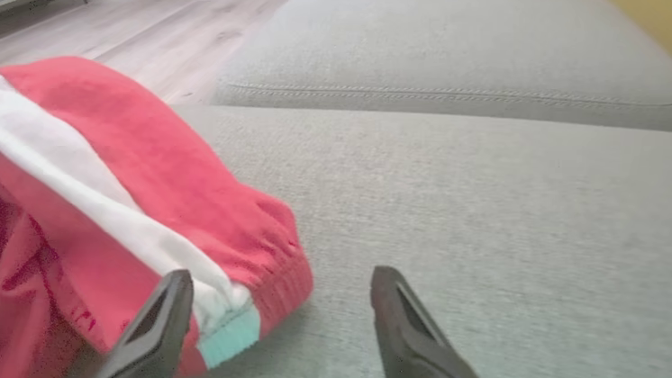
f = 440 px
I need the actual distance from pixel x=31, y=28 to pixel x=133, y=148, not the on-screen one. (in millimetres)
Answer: Approx. 2735 mm
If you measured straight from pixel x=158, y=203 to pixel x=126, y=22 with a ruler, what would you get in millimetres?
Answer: Approx. 2481 mm
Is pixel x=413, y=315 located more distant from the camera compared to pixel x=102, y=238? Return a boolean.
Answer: False
